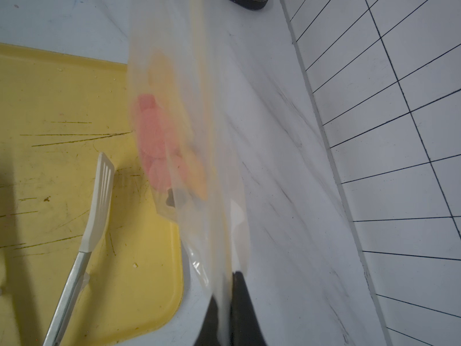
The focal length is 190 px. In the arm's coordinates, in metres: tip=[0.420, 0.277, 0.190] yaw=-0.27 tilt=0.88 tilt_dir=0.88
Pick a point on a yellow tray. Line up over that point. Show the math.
Yellow tray: pixel (45, 102)
Spot straight below the gripper: (170, 256)
Error right in the picture ≈ -0.159 m
Error up in the picture ≈ 0.158 m
Picture right, in the arm's axes = (cos(yaw), sin(yaw)) = (cos(-0.27), sin(-0.27)) = (0.964, -0.267)
Picture up, in the arm's axes = (-sin(yaw), cos(yaw)) = (0.267, 0.964)
Move = error right × picture right + error up × picture up = -0.159 × (0.964, -0.267) + 0.158 × (0.267, 0.964) = (-0.111, 0.195) m
New position = tip + move = (0.420, 0.277) + (-0.111, 0.195) = (0.309, 0.472) m
Distance to move = √((-0.111)² + 0.195²) = 0.224 m
Lined up before moving (within 0.02 m)? 0.224 ≥ 0.02, so no
